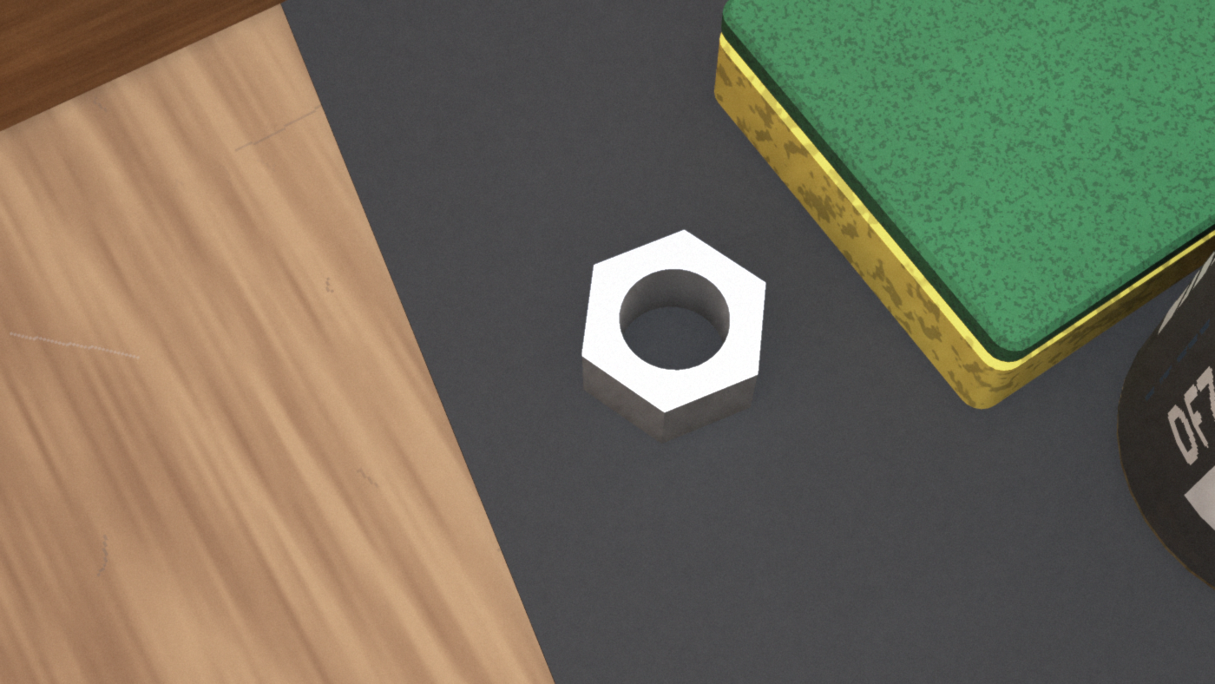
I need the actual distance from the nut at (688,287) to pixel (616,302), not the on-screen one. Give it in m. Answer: roughly 0.014 meters
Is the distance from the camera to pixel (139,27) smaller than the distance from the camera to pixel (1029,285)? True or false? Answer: false
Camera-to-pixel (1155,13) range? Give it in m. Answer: Its depth is about 0.246 meters.
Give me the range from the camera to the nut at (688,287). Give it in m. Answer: I'd say 0.247 meters.
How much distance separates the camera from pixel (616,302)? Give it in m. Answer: Pixel (616,302) sits about 0.239 meters away.
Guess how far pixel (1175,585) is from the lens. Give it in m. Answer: It's 0.236 meters away.
